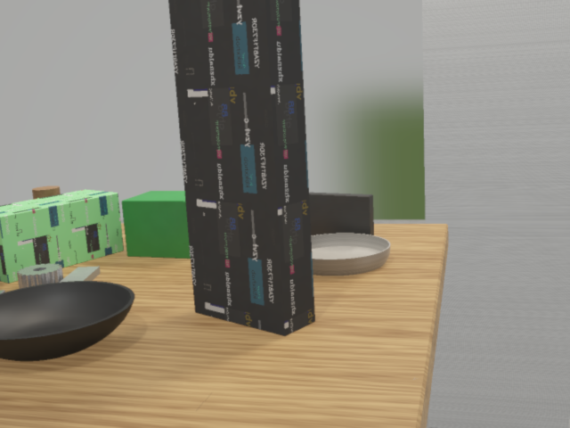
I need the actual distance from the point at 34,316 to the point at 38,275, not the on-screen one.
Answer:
10 centimetres
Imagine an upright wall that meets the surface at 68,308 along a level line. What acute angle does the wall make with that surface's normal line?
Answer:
40°
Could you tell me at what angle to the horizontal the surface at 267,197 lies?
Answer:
90°
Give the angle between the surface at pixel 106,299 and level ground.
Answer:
53°
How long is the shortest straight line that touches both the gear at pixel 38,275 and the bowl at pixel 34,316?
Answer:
9 centimetres
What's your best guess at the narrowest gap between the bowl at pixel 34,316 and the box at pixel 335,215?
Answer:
27 centimetres
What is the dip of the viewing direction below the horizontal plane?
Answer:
11°
